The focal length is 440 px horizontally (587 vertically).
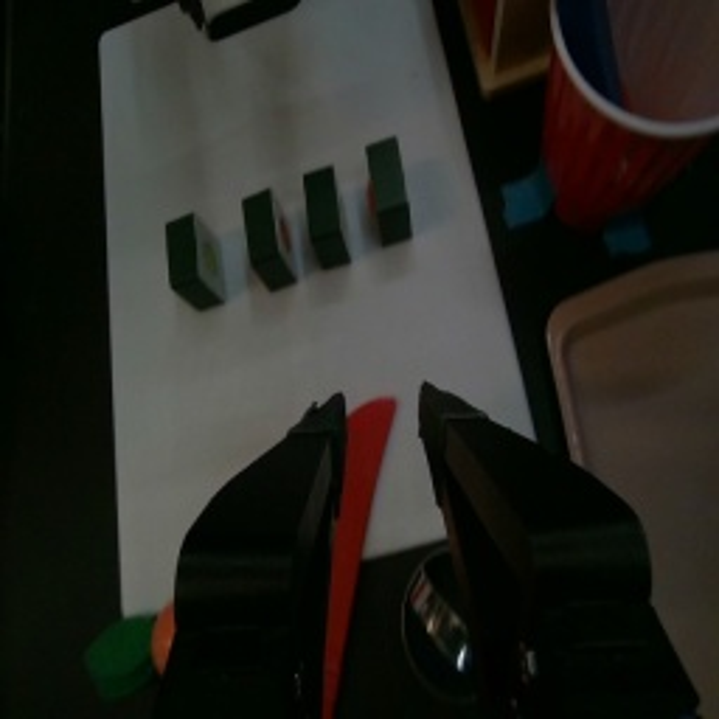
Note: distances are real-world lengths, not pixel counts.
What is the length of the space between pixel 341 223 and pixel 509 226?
11.4cm

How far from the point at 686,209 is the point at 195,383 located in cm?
34.0

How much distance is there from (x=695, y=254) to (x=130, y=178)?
40.3cm

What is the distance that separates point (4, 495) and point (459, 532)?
0.347 meters

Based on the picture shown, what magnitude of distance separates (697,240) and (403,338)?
0.193 m

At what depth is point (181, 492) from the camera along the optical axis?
29.3 cm

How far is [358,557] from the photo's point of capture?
26.6 cm

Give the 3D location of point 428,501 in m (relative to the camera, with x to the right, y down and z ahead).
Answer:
(0.040, 0.064, 0.268)

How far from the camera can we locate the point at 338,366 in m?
0.295

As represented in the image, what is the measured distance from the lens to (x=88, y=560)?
0.293 meters

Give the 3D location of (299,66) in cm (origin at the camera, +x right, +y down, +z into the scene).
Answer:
(-5.1, -17.7, 35.0)

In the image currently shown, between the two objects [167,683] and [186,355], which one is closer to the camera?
[167,683]

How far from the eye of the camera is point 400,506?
270mm

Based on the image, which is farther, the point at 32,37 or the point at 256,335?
the point at 32,37

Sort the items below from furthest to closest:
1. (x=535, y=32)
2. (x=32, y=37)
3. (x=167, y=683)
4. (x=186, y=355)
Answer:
(x=32, y=37) → (x=186, y=355) → (x=535, y=32) → (x=167, y=683)

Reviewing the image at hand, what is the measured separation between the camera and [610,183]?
225 mm

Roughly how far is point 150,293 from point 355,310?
6.19 inches

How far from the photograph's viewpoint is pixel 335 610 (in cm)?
26.1

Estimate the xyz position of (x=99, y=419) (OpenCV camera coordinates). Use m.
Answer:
(-0.189, 0.032, 0.313)

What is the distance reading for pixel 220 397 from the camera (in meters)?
0.303

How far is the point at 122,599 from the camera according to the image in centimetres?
28.5

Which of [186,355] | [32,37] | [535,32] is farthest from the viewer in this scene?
[32,37]

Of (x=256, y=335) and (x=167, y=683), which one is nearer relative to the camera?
(x=167, y=683)
